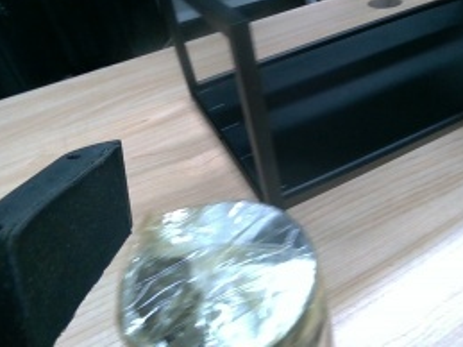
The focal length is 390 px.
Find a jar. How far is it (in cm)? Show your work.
Position in the image: (220, 279)
Edges: (124, 273), (319, 273)
Size in pixels = 319 - 124 = 195 px
Real size ~ 5.0 cm
Distance from the camera = focal length * real size / size in pixels = 390 * 5.0 / 195 = 10.0 cm
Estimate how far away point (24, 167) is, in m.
0.317
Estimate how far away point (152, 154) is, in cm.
30.2
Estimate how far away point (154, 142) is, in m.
0.316
